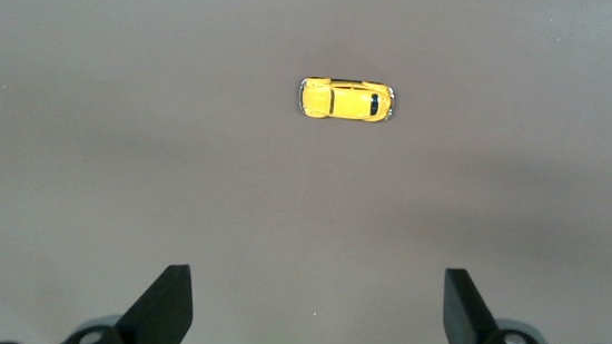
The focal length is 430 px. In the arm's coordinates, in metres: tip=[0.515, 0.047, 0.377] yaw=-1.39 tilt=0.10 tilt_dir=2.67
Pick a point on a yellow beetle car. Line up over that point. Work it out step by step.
Yellow beetle car: pixel (326, 97)
Spot straight below the gripper: (355, 114)
Error right in the image ≈ -0.033 m
Error up in the image ≈ 0.020 m
Image right, in the arm's axes = (cos(yaw), sin(yaw)) = (cos(-1.39), sin(-1.39)) = (0.180, -0.984)
Image up, in the arm's axes = (-sin(yaw), cos(yaw)) = (0.984, 0.180)
Move = error right × image right + error up × image up = -0.033 × (0.180, -0.984) + 0.020 × (0.984, 0.180) = (0.014, 0.036) m
Goal = tip + move = (0.515, 0.047) + (0.014, 0.036) = (0.529, 0.083) m
Length of the move = √(0.014² + 0.036²) = 0.039 m
Already lined up (within 0.02 m)? 0.039 ≥ 0.02, so no
